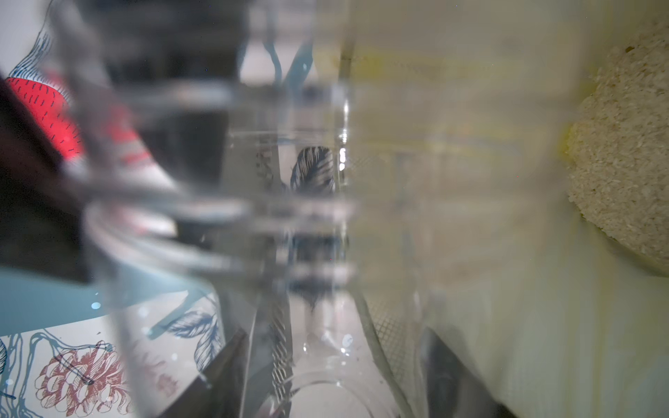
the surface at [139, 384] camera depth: 14.6 inches.
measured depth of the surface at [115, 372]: 14.3 inches.
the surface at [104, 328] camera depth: 13.8 inches.
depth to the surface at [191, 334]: 15.2 inches.
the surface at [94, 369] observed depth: 13.9 inches.
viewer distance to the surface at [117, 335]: 14.1 inches.
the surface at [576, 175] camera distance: 9.3 inches.
